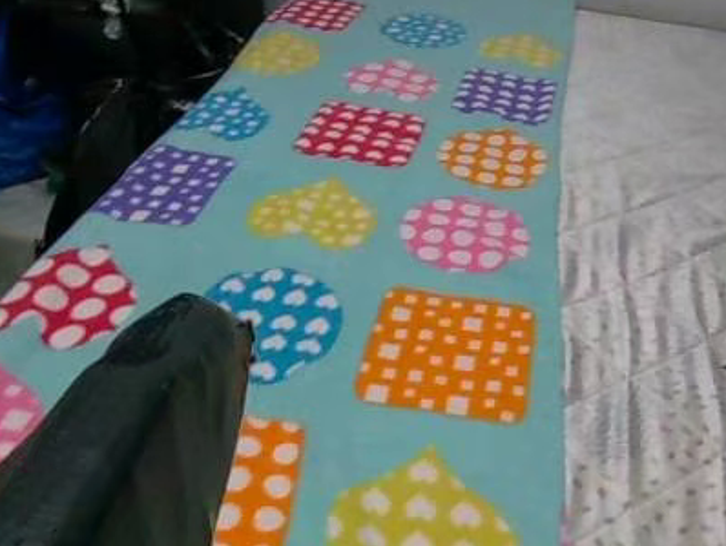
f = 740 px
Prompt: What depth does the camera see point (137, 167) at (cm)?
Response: 80.1 centimeters

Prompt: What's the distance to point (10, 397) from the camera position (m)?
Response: 0.549 meters

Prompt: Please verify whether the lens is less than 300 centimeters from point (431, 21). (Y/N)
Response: Y

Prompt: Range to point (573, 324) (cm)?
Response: 63.2 centimeters

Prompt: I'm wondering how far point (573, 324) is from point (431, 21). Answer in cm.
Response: 67.4 centimeters

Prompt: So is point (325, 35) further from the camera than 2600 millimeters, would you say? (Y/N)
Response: N

